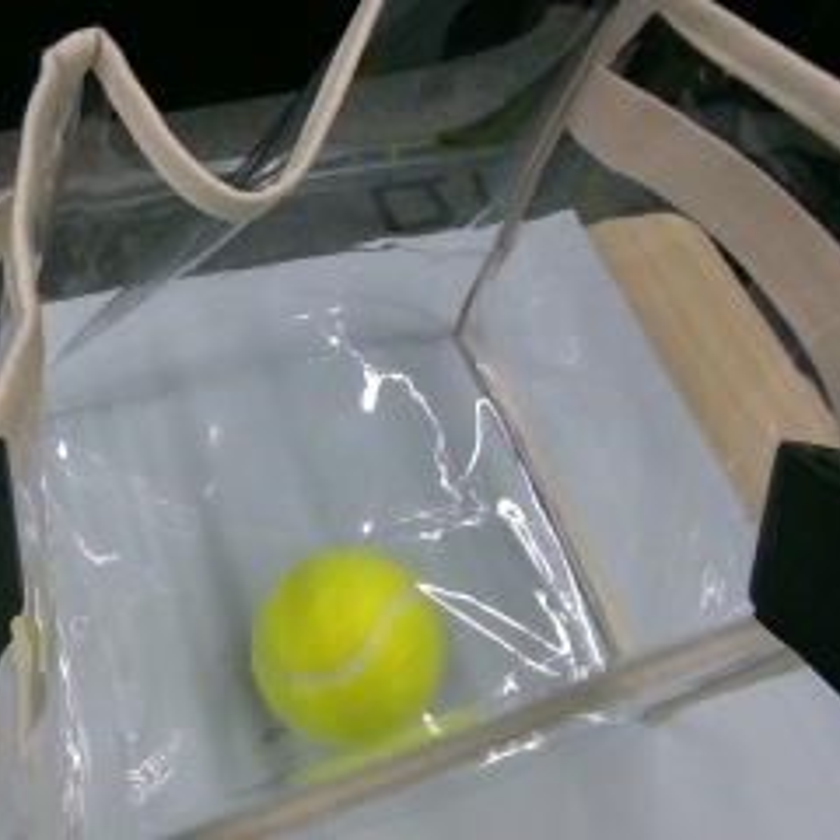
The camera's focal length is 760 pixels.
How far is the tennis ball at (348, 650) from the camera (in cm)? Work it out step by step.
Real span ≈ 6.6 cm
Endpoints: (348, 547), (348, 743)
Apparent span = 743 - 547 = 196 px
Depth = focal length × real span / apparent span = 760 × 6.6 / 196 = 25.6 cm
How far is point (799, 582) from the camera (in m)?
0.084
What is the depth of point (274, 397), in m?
0.373
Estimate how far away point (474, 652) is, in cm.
32.5
